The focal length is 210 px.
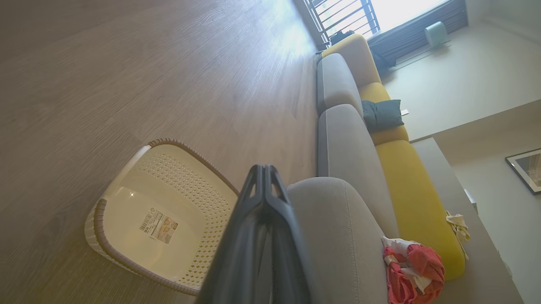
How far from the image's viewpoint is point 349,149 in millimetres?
1341

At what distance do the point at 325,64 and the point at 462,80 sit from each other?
5.214ft

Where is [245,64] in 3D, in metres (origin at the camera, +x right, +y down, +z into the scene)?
(-0.127, -0.435, 1.110)

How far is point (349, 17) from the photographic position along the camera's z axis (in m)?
3.16

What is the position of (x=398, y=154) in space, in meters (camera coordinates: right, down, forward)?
(1.102, 0.074, 1.751)

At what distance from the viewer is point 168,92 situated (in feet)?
2.08

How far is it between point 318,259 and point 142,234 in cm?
42.0

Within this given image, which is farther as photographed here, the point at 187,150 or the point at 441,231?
the point at 441,231

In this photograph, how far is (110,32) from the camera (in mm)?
542

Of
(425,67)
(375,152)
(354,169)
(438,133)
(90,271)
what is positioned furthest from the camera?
(425,67)

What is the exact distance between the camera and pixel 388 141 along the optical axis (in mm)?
1900

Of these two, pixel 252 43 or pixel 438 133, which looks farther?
pixel 438 133

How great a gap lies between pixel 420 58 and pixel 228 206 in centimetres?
374.5

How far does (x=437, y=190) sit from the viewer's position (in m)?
1.62

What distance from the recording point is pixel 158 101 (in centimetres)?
59.7

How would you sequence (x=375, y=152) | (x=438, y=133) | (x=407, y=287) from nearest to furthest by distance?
(x=407, y=287) → (x=375, y=152) → (x=438, y=133)

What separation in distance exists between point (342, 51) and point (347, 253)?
2706 mm

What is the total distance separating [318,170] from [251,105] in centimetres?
72.9

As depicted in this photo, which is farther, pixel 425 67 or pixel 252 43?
pixel 425 67

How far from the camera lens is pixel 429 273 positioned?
0.54 meters

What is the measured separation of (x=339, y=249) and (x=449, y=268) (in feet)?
3.76

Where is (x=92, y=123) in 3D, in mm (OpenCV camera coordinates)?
(-382, -48, 440)

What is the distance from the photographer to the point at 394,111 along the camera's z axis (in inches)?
78.66
